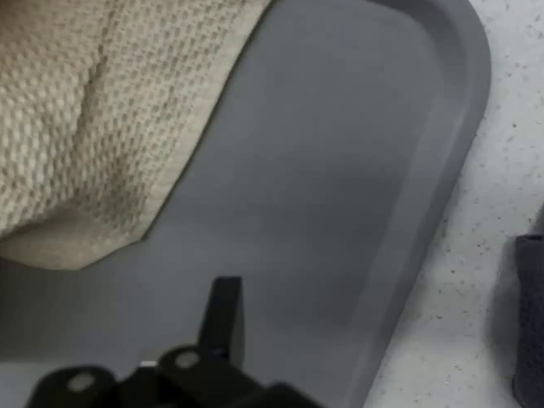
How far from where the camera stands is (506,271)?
34.3 cm

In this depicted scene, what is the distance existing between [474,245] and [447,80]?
0.094 m

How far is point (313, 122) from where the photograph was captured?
305 mm

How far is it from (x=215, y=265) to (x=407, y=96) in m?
0.134

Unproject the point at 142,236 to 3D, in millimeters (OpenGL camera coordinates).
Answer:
(-67, -17, -314)

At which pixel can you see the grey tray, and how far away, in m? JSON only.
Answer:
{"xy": [319, 171], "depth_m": 0.313}

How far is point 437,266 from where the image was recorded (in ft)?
1.106

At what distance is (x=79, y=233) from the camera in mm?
300

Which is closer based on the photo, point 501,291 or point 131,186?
point 131,186

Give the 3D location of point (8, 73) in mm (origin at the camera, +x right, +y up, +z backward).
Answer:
(-106, 52, -250)

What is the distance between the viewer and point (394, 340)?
351 mm

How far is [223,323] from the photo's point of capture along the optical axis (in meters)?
0.130

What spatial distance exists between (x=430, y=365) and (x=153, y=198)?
193mm

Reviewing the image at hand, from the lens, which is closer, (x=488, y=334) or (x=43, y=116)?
(x=43, y=116)

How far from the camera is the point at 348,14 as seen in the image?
0.290 m

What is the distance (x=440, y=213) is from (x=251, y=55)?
0.422 ft

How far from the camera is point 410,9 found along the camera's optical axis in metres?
0.291
